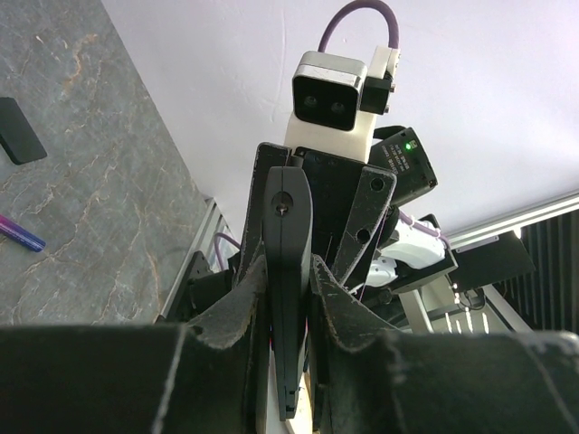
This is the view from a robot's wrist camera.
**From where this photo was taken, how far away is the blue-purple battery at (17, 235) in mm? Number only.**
269

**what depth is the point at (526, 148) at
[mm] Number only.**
752

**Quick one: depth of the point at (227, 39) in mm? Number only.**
635

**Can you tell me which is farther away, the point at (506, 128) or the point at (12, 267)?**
point at (506, 128)

